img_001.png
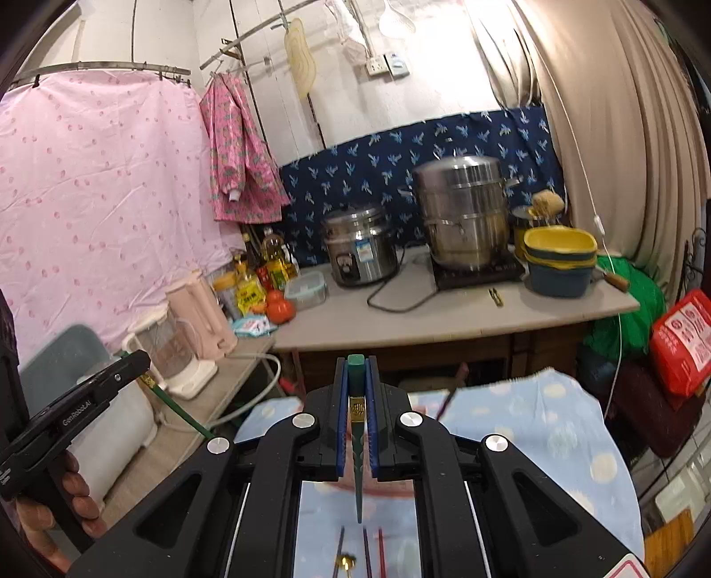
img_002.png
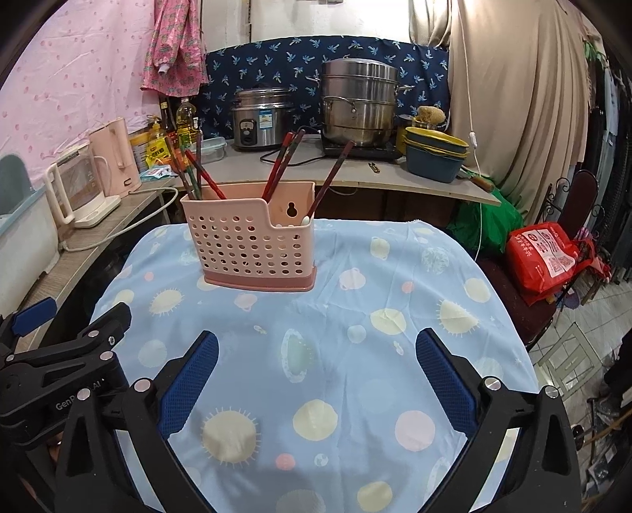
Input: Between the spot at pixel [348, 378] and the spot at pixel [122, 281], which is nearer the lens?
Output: the spot at pixel [348, 378]
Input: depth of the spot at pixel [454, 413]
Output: around 6.2 cm
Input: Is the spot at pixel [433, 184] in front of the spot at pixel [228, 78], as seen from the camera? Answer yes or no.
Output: yes
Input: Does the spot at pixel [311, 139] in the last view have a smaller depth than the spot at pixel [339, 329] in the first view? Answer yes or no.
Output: no
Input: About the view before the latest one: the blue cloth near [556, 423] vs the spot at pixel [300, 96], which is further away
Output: the spot at pixel [300, 96]
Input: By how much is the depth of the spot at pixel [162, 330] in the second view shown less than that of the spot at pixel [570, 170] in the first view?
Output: 38.3 cm
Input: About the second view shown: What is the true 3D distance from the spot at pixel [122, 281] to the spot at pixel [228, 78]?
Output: around 107.5 cm
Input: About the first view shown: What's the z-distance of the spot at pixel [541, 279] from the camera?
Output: around 61.4 cm
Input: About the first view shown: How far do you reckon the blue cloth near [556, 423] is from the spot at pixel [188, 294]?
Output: around 85.6 cm
